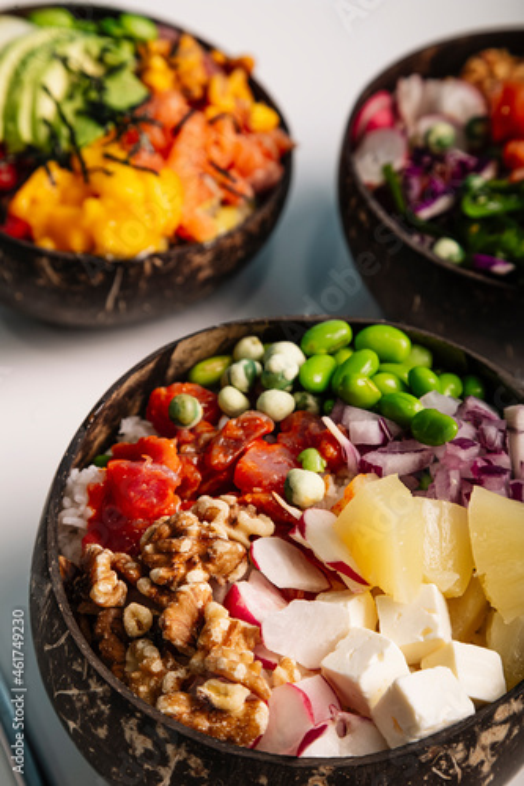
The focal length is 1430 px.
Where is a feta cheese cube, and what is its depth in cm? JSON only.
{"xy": [420, 706], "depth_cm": 32.9}
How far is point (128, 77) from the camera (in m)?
0.51
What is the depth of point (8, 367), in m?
0.50
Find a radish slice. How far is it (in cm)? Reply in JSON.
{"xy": [306, 631], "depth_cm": 35.4}
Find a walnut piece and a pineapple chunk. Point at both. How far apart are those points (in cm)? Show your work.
Walnut piece: at (217, 717), depth ~ 33.6 cm
Pineapple chunk: at (384, 536), depth ~ 35.5 cm
Offset in the image plane ~ 5.8 cm
Depth offset = 35.5 - 33.6 = 1.9 cm
Straight-line distance = sqrt(offset in the image plane**2 + depth offset**2) = sqrt(5.8**2 + 1.9**2) = 6.1 cm
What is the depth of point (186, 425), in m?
0.41
